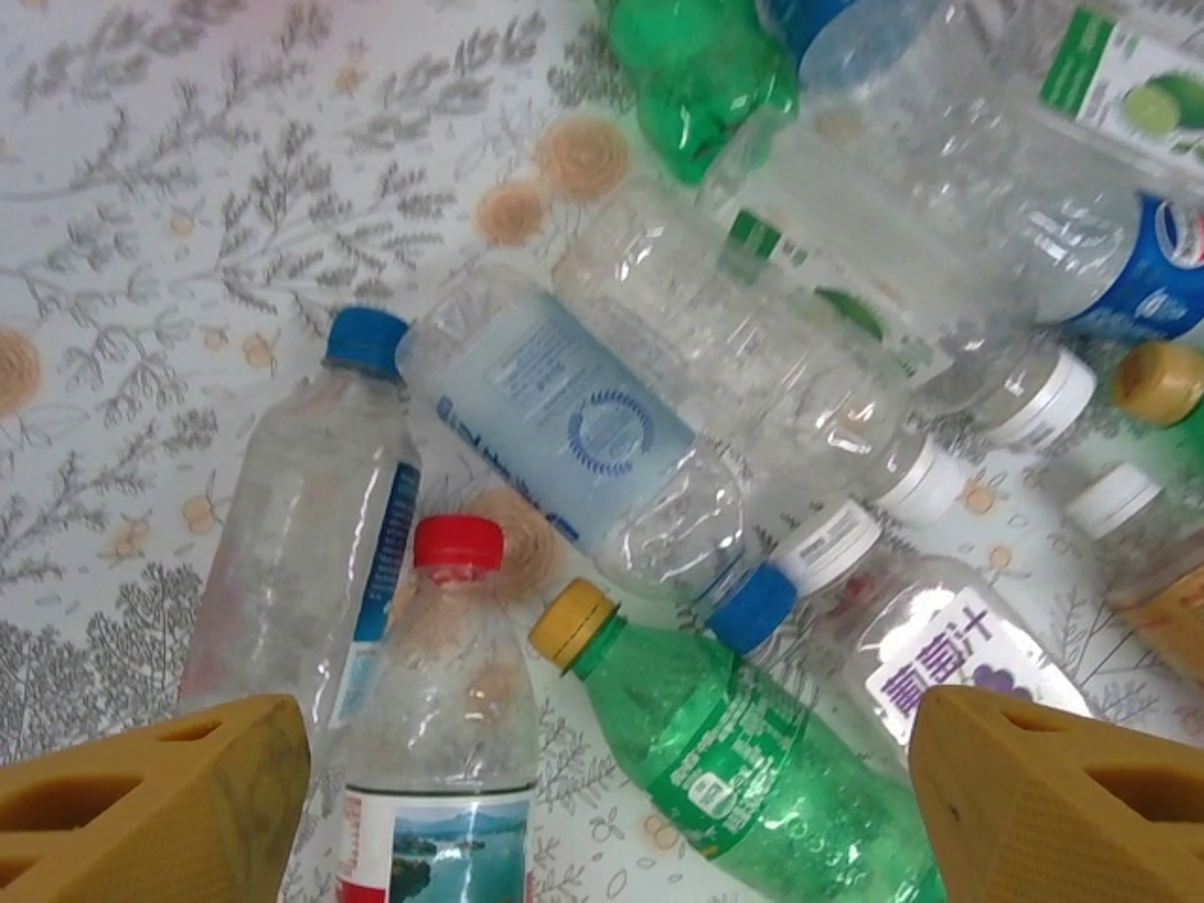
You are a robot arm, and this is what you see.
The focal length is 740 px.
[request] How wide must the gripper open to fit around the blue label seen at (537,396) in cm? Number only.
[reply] 7.8
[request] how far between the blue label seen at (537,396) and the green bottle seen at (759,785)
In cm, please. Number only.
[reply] 14.1
